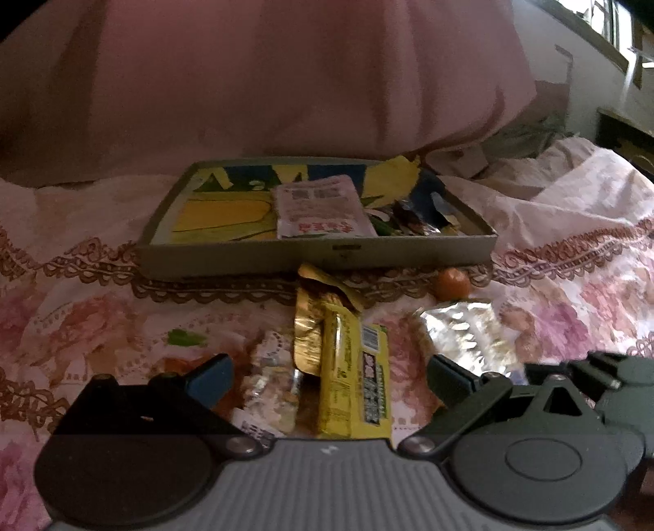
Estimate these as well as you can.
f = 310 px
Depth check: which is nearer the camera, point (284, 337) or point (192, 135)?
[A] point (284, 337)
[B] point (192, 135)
[A]
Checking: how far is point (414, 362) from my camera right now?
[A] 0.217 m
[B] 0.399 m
[A]
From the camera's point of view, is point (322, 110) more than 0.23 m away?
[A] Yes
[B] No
[A]
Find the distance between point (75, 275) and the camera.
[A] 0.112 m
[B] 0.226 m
[B]
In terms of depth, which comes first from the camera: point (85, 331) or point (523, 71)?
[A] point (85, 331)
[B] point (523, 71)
[A]
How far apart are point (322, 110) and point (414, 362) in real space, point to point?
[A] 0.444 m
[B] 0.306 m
[A]
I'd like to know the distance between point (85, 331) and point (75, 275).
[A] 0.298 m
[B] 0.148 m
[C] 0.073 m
[C]
